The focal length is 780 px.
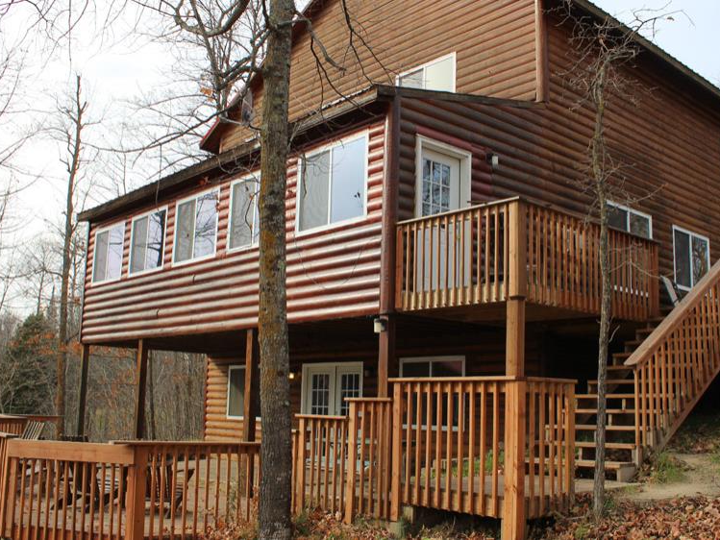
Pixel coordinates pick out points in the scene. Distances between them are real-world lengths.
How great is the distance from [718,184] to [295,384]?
10472 millimetres

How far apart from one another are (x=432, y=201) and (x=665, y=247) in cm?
641

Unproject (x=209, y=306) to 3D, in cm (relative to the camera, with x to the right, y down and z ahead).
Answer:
(-273, 65, 1414)

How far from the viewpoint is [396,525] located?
811 cm

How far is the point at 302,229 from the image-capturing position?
474 inches

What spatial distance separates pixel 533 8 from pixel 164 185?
7.69 m

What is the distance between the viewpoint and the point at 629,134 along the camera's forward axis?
14961 millimetres

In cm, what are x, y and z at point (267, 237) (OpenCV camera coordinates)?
(-94, -33, 798)

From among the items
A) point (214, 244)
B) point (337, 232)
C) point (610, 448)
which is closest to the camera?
point (610, 448)

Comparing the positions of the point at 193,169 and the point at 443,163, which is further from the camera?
the point at 193,169

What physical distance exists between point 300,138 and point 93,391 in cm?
2745

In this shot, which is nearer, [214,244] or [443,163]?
[443,163]

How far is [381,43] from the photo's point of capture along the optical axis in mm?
17088

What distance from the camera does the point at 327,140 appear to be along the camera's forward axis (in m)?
11.7

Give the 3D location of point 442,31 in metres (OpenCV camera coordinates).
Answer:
(1.65, -4.77, 15.51)

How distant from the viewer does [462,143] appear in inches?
453

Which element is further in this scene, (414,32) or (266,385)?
(414,32)

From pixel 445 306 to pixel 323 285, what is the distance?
7.46 feet

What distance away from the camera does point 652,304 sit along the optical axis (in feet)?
38.0

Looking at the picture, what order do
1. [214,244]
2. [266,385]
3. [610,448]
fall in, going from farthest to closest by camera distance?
[214,244] > [610,448] > [266,385]

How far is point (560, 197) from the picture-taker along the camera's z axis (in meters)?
13.4

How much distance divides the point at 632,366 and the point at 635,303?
2234 mm

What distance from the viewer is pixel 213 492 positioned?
40.2 feet
